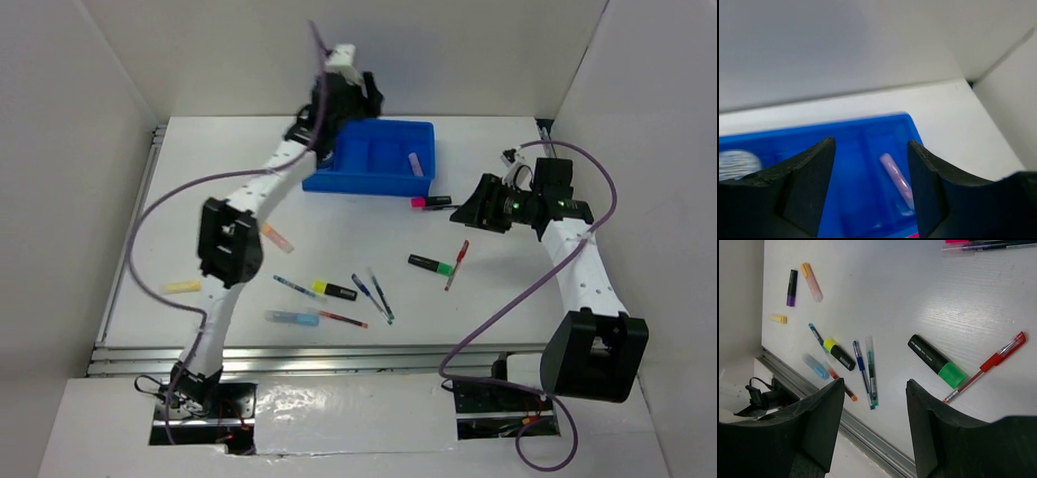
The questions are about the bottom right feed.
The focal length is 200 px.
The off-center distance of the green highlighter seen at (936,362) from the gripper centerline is 8.7 centimetres to the right.
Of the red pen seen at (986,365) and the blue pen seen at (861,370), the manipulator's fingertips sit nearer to the red pen.
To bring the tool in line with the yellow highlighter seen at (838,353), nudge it left.
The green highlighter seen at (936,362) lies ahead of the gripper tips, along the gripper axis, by 10.3 centimetres.
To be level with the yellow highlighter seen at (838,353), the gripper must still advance 21.3 centimetres.
